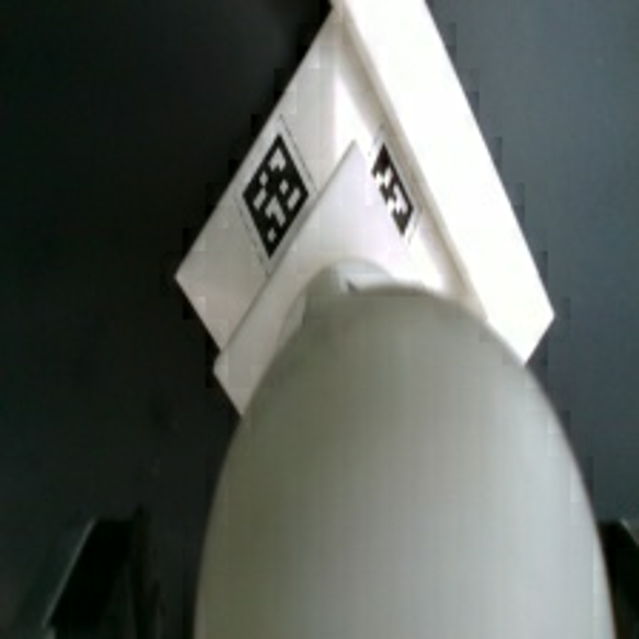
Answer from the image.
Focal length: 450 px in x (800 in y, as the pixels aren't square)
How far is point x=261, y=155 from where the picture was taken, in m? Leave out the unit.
0.175
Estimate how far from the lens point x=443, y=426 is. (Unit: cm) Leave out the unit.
6.0
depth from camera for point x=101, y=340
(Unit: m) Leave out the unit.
0.191
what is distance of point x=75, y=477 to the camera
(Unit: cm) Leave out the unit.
20.1
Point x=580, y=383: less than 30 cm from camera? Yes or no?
yes
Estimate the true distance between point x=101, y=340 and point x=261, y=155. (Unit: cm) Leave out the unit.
8.2
